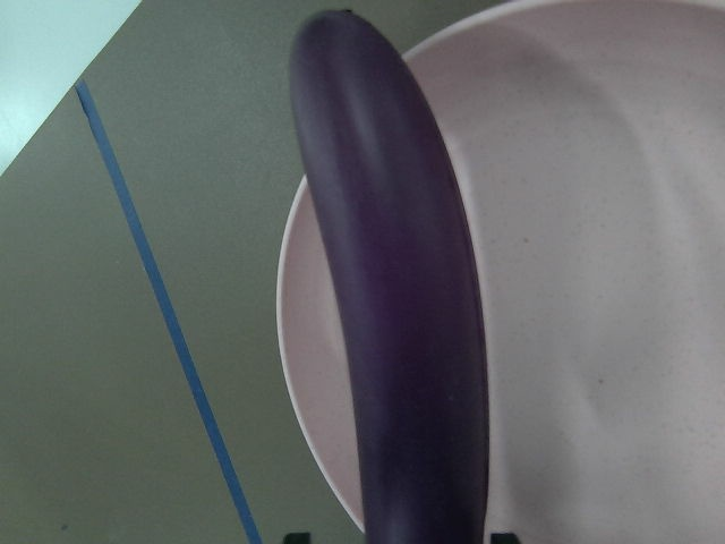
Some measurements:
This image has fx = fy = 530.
- Is an eggplant visible? Write 1 for yes and 0 for no.
- 1
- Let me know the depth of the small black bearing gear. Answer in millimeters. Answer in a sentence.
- I don't see a small black bearing gear.
